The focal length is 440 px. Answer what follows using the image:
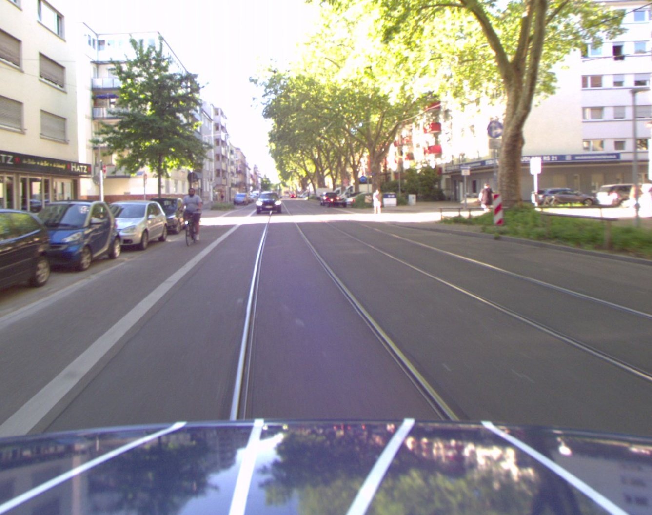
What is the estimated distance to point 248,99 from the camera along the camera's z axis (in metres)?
43.5

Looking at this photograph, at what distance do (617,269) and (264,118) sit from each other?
128 ft

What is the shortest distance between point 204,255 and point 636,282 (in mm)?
9569

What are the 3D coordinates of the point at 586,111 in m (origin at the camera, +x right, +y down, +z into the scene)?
(22.23, -12.85, 40.97)

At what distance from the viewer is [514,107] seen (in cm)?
2010

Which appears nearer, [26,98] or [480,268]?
[480,268]

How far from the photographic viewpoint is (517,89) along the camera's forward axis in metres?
19.9

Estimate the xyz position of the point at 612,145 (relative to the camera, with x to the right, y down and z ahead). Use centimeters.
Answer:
(2424, -988, 4144)

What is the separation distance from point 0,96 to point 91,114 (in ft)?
78.7

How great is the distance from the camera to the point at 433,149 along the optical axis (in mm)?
57571

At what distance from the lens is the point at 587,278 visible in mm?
9286

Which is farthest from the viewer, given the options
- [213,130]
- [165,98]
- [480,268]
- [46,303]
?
[213,130]

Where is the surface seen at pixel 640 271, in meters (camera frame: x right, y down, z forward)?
(6.34, 0.20, 10.36)

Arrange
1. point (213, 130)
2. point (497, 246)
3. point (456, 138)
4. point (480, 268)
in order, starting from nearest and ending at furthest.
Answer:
point (480, 268) → point (497, 246) → point (456, 138) → point (213, 130)

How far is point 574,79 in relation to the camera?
40.2 meters

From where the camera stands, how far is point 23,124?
17189 mm

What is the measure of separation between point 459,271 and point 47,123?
20.0m

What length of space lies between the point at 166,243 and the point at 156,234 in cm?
168

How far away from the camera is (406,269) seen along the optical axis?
32.7 feet

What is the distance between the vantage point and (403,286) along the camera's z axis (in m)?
8.18

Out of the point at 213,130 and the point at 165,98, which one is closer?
the point at 165,98

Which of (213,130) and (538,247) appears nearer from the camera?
(538,247)

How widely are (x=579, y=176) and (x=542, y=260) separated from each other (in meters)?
34.9
